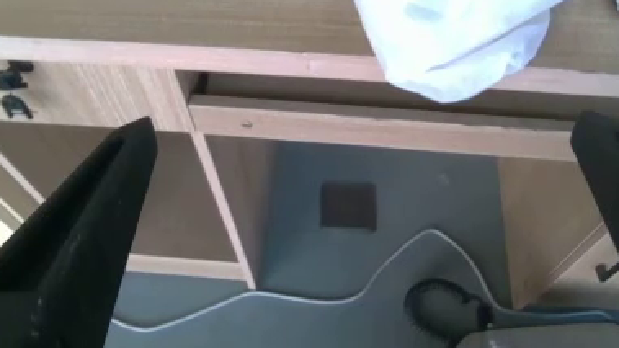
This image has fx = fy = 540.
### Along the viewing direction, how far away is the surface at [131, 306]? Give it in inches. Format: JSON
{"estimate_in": 40.7}

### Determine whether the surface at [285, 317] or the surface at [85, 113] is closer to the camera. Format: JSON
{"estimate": "surface at [85, 113]"}

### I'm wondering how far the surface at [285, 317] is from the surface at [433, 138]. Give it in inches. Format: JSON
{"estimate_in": 23.4}

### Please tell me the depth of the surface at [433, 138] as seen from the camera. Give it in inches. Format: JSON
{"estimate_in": 21.0}

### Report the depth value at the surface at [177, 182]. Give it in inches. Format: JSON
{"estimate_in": 40.3}

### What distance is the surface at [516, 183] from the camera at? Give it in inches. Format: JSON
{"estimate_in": 40.7}

